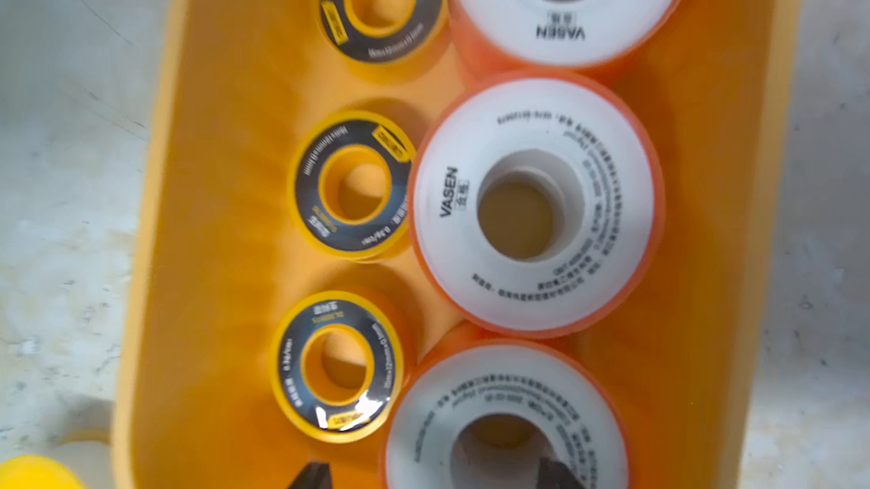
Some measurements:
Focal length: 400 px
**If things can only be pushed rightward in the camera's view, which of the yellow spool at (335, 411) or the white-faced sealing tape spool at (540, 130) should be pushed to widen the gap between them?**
The white-faced sealing tape spool.

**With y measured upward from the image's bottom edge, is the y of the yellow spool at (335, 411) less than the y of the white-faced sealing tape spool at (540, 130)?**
Yes.

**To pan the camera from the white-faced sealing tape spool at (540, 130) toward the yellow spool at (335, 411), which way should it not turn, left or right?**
Right.

